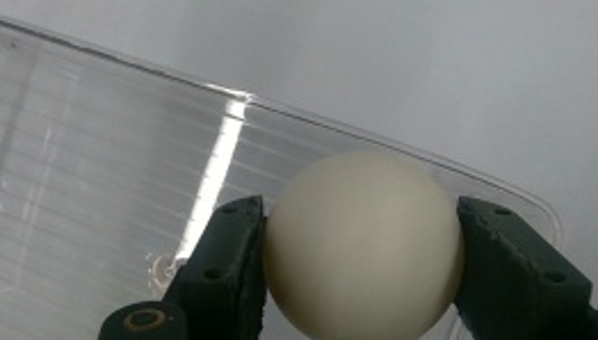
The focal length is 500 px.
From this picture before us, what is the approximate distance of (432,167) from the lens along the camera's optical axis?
0.21 m

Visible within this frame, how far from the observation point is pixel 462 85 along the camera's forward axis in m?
0.21

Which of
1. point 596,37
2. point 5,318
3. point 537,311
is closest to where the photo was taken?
point 537,311

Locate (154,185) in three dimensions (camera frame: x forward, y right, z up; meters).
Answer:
(0.238, -0.068, -0.008)

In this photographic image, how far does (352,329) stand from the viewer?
0.258ft

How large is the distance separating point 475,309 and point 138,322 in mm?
52

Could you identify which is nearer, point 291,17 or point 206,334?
point 206,334

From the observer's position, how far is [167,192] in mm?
236

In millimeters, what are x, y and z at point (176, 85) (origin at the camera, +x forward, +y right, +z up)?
(238, -57, 39)

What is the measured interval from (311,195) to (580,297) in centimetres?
4.3

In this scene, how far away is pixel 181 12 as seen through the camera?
0.24 m

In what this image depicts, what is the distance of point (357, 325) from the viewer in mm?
78

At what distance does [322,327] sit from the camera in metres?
0.08

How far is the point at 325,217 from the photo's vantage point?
8.1 cm

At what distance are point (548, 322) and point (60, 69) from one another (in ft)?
0.82

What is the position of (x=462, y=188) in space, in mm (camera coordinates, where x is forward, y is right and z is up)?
(209, 70, -8)

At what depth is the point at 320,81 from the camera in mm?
224

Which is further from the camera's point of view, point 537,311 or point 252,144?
point 252,144

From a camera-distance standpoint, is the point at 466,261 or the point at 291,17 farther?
the point at 291,17

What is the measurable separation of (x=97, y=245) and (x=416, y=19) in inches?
7.18

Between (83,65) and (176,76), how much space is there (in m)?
0.05

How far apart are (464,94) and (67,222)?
19.7 cm

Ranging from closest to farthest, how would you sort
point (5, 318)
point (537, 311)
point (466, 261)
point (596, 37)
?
point (537, 311) < point (466, 261) < point (596, 37) < point (5, 318)
